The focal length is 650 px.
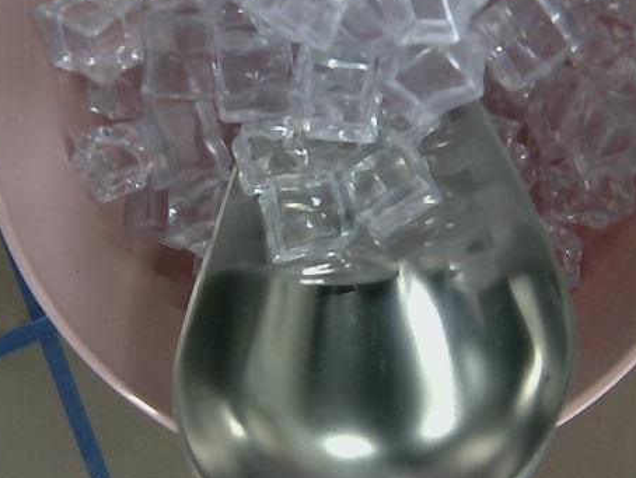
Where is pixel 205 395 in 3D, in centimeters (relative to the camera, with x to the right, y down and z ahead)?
(-2.3, 3.3, 13.3)

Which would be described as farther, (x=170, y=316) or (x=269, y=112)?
(x=170, y=316)

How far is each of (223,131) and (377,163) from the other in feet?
0.230

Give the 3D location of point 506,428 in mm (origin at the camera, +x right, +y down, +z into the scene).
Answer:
(36, 36, 123)

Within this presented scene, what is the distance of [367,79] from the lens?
6.77 inches

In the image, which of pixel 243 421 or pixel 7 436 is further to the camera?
pixel 7 436

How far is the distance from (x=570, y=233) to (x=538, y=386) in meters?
0.082

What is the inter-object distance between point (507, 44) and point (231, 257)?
10.6cm

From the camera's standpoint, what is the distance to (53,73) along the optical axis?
0.701 feet

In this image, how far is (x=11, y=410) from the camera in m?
0.308

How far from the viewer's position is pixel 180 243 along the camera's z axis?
220 mm

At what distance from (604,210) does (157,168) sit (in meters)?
0.141

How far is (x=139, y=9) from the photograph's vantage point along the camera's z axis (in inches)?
8.32

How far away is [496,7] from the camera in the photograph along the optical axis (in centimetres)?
18.9

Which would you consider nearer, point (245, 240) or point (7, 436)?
point (245, 240)

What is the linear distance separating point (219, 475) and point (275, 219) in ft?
0.194

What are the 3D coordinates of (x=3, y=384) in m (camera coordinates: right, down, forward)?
(-0.152, 0.070, 0.309)

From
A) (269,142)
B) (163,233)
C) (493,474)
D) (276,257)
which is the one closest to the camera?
(493,474)

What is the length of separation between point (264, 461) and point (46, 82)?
0.150 m

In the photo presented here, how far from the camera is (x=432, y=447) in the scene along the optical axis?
0.390ft

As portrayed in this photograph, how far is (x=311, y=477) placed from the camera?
0.392ft

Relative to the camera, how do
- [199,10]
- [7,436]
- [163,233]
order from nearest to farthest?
[199,10] → [163,233] → [7,436]

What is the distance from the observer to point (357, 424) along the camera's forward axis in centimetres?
11.9
